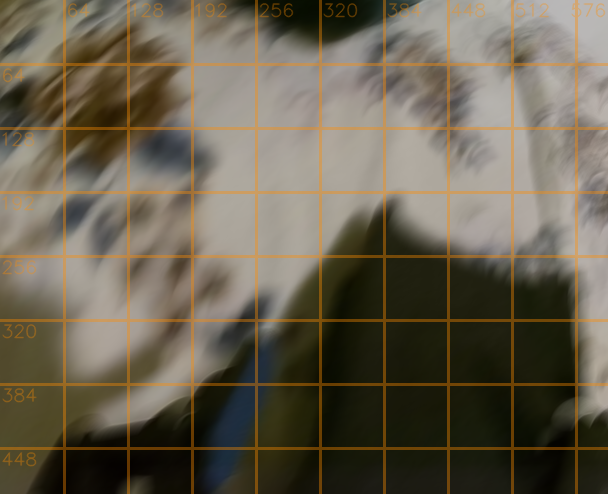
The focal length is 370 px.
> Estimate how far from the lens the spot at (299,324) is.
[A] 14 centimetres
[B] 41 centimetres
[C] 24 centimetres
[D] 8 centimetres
C
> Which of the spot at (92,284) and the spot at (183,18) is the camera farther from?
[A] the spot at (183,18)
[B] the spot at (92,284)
A
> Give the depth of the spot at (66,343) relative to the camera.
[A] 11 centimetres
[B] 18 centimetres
B
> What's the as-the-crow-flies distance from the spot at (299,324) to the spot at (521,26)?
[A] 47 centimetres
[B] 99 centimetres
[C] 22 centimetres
B
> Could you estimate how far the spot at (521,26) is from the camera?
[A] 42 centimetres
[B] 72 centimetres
B
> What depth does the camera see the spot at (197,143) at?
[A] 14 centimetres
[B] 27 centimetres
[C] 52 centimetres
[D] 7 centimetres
B
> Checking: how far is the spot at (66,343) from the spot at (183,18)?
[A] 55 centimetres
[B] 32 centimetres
B
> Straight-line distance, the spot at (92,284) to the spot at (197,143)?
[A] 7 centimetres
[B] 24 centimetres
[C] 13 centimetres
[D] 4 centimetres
C
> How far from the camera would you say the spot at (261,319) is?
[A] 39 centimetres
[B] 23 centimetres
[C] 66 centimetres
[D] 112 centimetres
B
